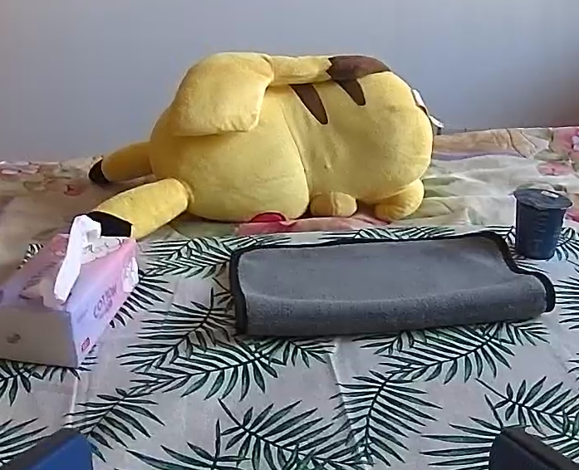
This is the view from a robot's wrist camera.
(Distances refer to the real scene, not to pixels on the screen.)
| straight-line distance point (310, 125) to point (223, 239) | 21 cm. |
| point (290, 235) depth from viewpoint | 72 cm. |
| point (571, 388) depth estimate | 44 cm. |
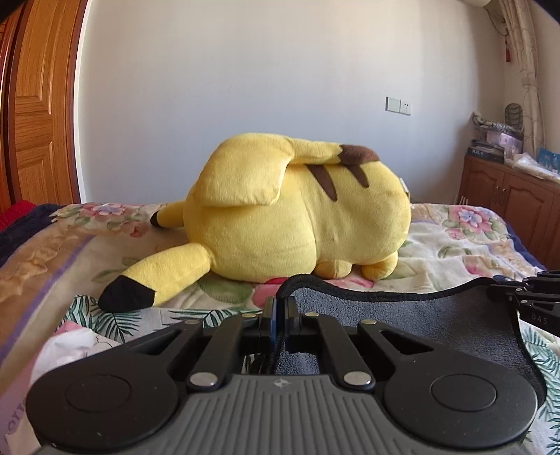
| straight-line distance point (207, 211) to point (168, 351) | 29 cm. |
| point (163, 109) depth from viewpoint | 115 cm. |
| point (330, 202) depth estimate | 39 cm. |
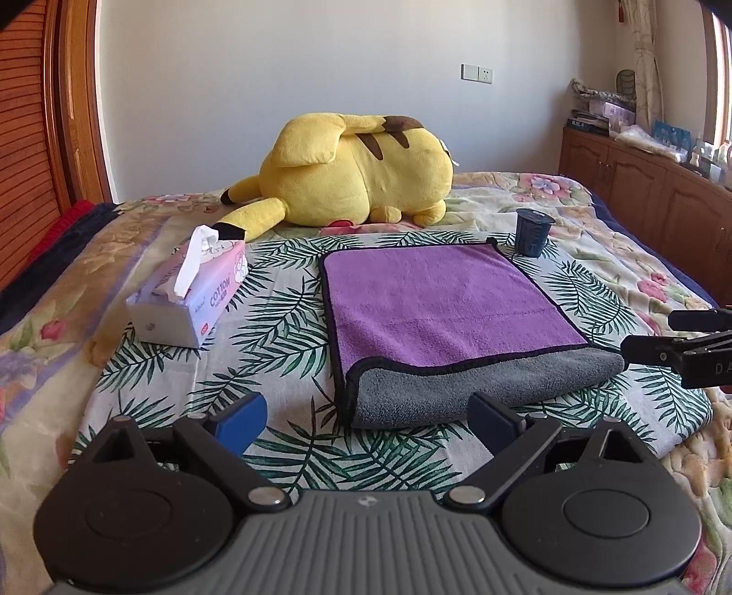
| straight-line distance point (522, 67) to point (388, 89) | 74 cm. |
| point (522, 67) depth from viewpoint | 127 cm. |
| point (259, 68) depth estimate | 117 cm. |
